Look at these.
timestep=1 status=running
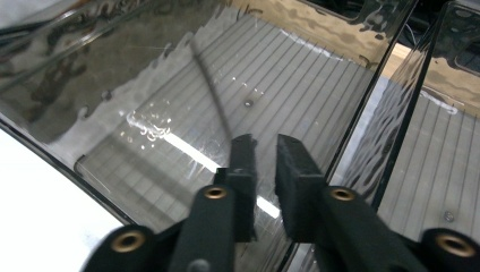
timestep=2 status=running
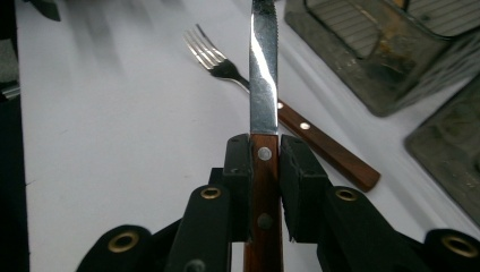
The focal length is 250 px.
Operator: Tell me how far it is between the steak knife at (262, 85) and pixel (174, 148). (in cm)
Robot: ~11.1 centimeters.
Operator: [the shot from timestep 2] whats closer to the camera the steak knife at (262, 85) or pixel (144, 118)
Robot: The steak knife at (262, 85).
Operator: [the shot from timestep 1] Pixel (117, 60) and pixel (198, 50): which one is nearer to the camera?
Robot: Pixel (117, 60).
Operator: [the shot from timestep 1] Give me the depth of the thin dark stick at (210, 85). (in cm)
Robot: ~22.6 centimeters.
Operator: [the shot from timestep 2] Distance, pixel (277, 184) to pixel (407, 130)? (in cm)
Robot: ~15.1 centimeters.
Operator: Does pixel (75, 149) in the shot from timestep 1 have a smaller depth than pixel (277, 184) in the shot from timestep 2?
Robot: No.
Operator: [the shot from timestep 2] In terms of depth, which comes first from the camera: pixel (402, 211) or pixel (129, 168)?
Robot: Pixel (402, 211).
